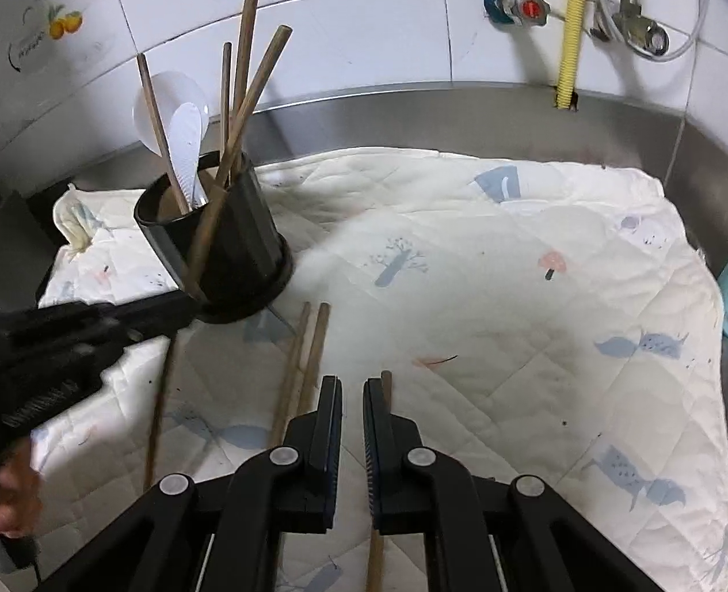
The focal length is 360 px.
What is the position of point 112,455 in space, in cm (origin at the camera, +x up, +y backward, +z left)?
(-13.0, -20.9, 20.1)

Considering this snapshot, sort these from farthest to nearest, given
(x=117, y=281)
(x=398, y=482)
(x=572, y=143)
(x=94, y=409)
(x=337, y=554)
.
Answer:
(x=117, y=281), (x=572, y=143), (x=94, y=409), (x=337, y=554), (x=398, y=482)

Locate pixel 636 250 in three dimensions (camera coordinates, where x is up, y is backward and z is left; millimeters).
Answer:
(41, -258, -258)

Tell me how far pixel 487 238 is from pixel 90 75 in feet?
1.64

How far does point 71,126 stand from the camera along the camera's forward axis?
320 millimetres

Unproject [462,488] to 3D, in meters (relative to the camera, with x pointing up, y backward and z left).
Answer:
(-0.042, -0.067, -0.022)

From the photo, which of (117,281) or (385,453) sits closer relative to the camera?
(385,453)

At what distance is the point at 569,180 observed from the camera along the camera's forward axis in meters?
0.31

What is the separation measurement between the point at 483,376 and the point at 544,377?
45mm

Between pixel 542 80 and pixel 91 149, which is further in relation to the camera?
pixel 91 149

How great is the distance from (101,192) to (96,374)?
417 millimetres

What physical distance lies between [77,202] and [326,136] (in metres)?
0.38

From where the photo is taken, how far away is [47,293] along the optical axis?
35.7cm

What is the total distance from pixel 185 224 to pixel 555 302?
27.9 cm

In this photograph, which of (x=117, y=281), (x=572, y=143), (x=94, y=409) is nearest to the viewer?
(x=94, y=409)

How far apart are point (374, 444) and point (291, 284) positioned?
0.766 feet

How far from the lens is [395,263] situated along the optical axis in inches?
11.85

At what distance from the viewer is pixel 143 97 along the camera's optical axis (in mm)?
230

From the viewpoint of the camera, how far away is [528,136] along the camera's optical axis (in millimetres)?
317

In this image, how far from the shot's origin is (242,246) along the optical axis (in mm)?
252

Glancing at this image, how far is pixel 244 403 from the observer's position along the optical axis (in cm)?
23.5

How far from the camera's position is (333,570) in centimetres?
15.5
